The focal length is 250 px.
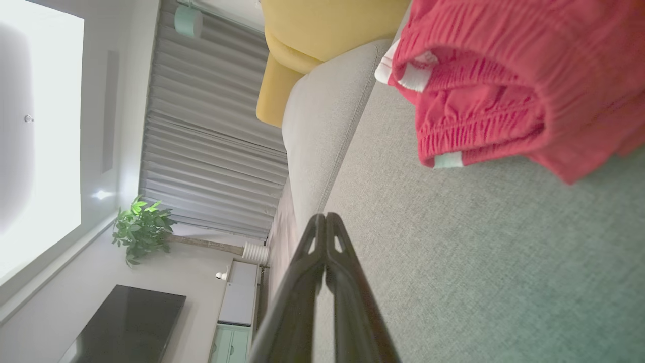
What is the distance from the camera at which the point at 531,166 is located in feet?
0.396

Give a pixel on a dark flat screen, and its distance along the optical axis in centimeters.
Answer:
[125,323], 223.6 centimeters

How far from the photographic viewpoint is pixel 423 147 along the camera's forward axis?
146 mm

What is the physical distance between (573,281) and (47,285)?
146.71 inches

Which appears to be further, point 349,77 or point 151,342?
point 151,342

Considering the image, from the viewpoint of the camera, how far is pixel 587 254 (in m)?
0.093

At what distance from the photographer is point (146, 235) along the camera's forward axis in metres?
3.043

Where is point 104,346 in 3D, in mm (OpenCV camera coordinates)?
(-1846, 1224, 1997)

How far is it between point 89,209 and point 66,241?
0.498 metres

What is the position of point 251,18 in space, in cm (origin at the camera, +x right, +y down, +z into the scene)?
(-73.7, -189.3, 251.8)

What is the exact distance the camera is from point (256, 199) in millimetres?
4023

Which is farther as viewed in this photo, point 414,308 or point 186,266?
point 186,266

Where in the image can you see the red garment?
[504,75]

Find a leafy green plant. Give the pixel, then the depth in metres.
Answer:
(143, 229), 3.017 metres

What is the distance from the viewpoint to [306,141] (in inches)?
31.63

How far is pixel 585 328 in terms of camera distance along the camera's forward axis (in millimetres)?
89

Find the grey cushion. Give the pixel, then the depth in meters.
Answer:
(478, 262), 0.134 meters

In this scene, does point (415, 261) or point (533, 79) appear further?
point (415, 261)

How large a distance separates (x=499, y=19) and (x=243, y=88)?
12.262ft

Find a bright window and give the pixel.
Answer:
[40, 126]

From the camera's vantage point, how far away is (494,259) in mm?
127

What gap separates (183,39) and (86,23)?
0.999 metres
